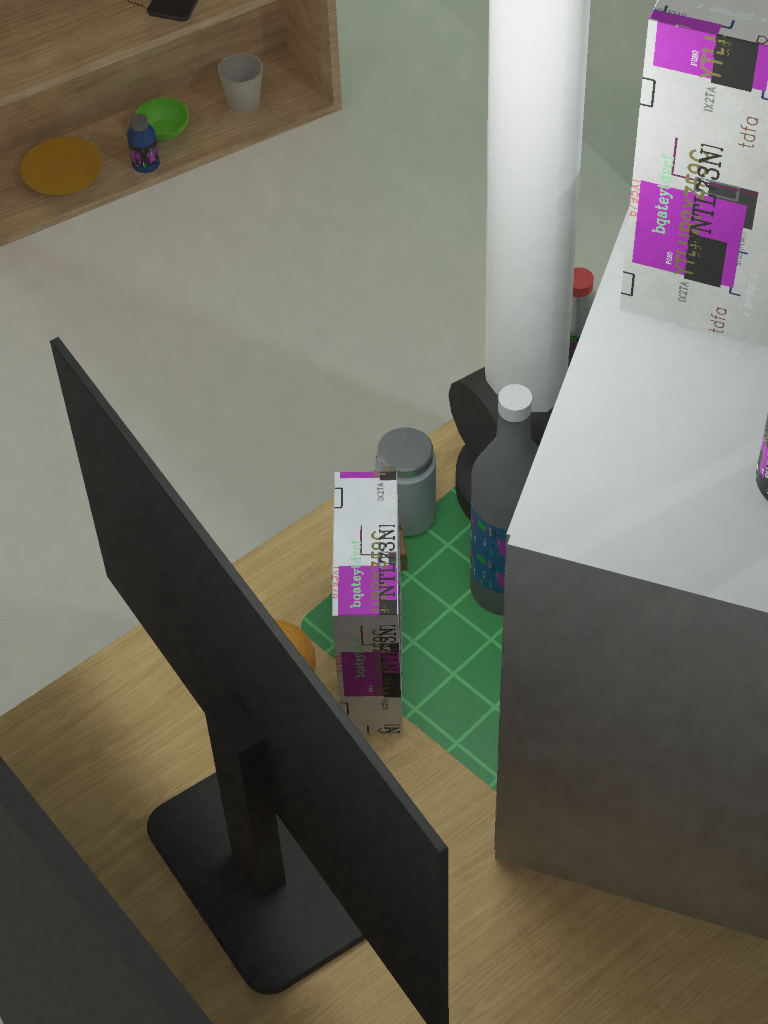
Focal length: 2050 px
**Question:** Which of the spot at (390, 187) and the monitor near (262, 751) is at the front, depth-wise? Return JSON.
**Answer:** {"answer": "monitor near (262, 751)"}

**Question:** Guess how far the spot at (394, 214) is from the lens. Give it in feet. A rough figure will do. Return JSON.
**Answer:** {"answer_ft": 12}

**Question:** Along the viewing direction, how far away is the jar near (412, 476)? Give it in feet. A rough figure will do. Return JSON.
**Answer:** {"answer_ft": 7}

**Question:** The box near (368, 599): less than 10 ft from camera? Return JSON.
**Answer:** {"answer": true}

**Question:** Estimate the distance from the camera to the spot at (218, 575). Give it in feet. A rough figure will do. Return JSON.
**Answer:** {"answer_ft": 5}

